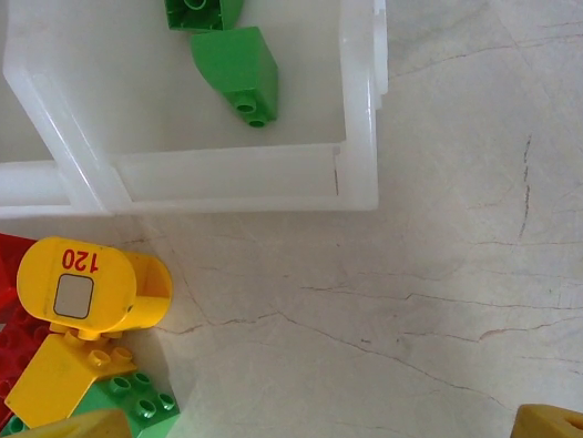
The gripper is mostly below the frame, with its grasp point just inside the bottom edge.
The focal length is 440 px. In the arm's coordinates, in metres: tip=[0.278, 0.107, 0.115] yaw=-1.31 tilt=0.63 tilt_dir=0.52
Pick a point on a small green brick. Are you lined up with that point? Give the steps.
Small green brick: pixel (198, 17)
Where the gripper would land if lowered straight down: (362, 379)
Error right in the image ≈ -0.072 m
Error up in the image ≈ 0.175 m
Image right, in the arm's axes = (cos(yaw), sin(yaw)) = (cos(-1.31), sin(-1.31)) = (0.258, -0.966)
Image up, in the arm's axes = (-sin(yaw), cos(yaw)) = (0.966, 0.258)
Move = error right × image right + error up × image up = -0.072 × (0.258, -0.966) + 0.175 × (0.966, 0.258) = (0.150, 0.115) m
Goal = tip + move = (0.278, 0.107) + (0.150, 0.115) = (0.428, 0.222) m
Length of the move = √(0.150² + 0.115²) = 0.189 m
Lined up (within 0.02 m)? 0.189 ≥ 0.02, so no
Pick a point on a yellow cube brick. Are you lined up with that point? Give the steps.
Yellow cube brick: pixel (68, 363)
Where the gripper would land if lowered straight down: (362, 379)
Error right in the image ≈ -0.127 m
Error up in the image ≈ 0.009 m
Image right, in the arm's axes = (cos(yaw), sin(yaw)) = (cos(-1.31), sin(-1.31)) = (0.258, -0.966)
Image up, in the arm's axes = (-sin(yaw), cos(yaw)) = (0.966, 0.258)
Move = error right × image right + error up × image up = -0.127 × (0.258, -0.966) + 0.009 × (0.966, 0.258) = (-0.024, 0.125) m
Goal = tip + move = (0.278, 0.107) + (-0.024, 0.125) = (0.254, 0.232) m
Length of the move = √((-0.024)² + 0.125²) = 0.127 m
Lined up (within 0.02 m)? 0.127 ≥ 0.02, so no
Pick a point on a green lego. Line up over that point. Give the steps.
Green lego: pixel (235, 61)
Where the gripper would land if lowered straight down: (362, 379)
Error right in the image ≈ -0.047 m
Error up in the image ≈ 0.136 m
Image right, in the arm's axes = (cos(yaw), sin(yaw)) = (cos(-1.31), sin(-1.31)) = (0.258, -0.966)
Image up, in the arm's axes = (-sin(yaw), cos(yaw)) = (0.966, 0.258)
Move = error right × image right + error up × image up = -0.047 × (0.258, -0.966) + 0.136 × (0.966, 0.258) = (0.119, 0.080) m
Goal = tip + move = (0.278, 0.107) + (0.119, 0.080) = (0.397, 0.187) m
Length of the move = √(0.119² + 0.080²) = 0.143 m
Lined up already (within 0.02 m)? 0.143 ≥ 0.02, so no
